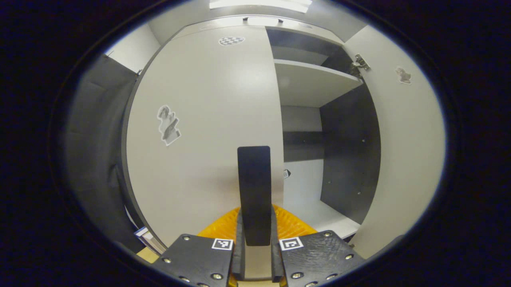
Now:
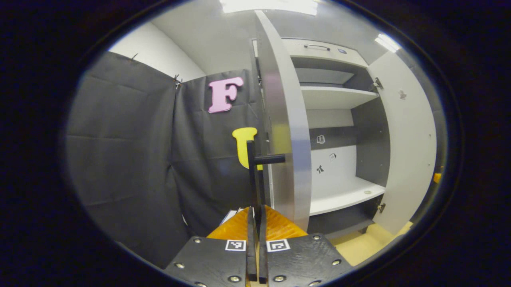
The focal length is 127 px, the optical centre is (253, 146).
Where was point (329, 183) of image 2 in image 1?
hidden
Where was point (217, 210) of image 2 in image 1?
hidden
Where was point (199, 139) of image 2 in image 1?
hidden
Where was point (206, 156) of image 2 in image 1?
hidden
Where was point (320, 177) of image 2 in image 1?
hidden
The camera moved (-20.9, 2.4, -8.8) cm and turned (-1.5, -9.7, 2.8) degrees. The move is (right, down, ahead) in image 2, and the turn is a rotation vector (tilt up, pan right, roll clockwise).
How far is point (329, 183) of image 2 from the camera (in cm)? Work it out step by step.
Match in image 1: hidden, so can't triangulate
Depth by eye ≈ 57.5 cm
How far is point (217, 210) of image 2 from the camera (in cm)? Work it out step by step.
Match in image 1: hidden, so can't triangulate
Depth by eye ≈ 93.5 cm
